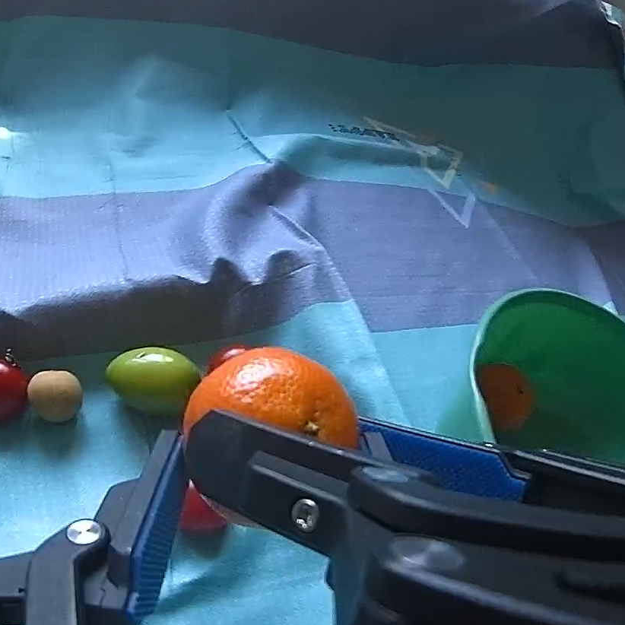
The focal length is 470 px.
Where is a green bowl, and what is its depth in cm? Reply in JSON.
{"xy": [610, 401], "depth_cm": 25.7}
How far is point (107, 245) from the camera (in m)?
0.281
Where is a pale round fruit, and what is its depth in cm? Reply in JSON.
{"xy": [53, 394], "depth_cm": 19.6}
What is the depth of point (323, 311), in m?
0.250
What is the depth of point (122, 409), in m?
0.219
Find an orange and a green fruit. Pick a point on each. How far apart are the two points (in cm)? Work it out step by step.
Orange: at (277, 387), depth: about 10.3 cm
Green fruit: at (154, 380), depth: about 20.6 cm
Gap in the image plane: about 5.7 cm
Depth gap = 20.6 - 10.3 = 10.3 cm
Total distance = sqrt(gap in the image plane^2 + depth gap^2) = sqrt(5.7^2 + 10.3^2) = 11.8 cm
